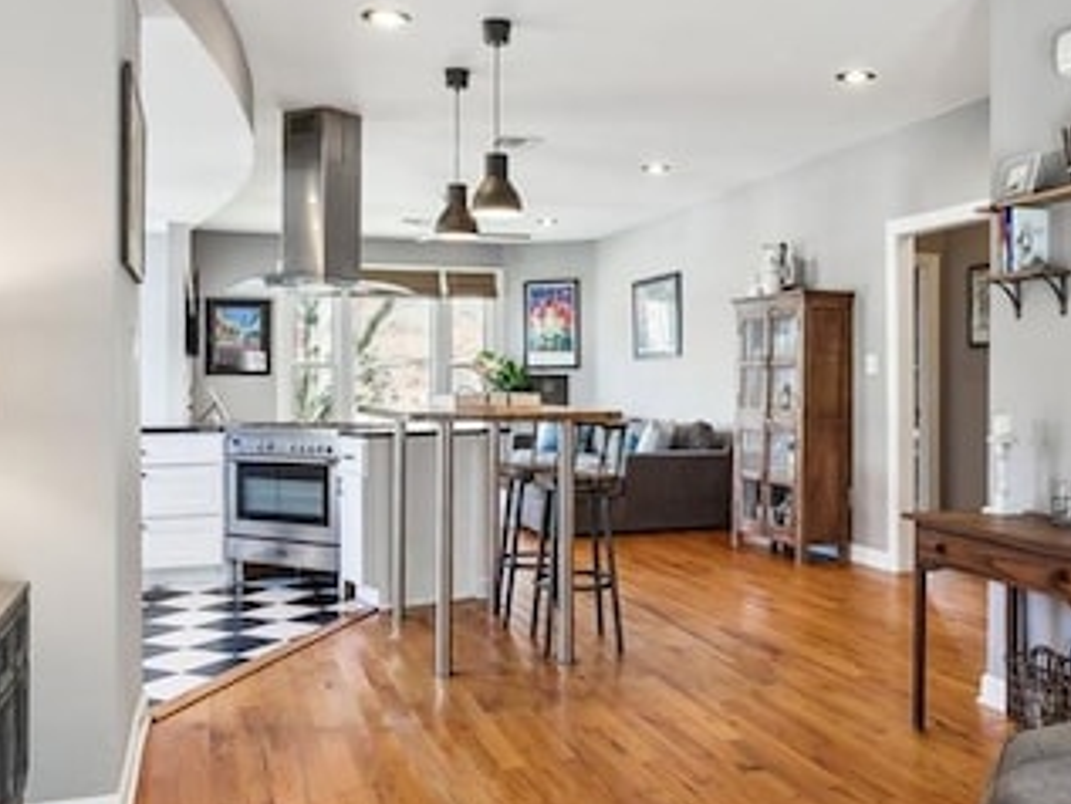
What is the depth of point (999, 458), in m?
3.75
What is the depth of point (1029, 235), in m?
3.68
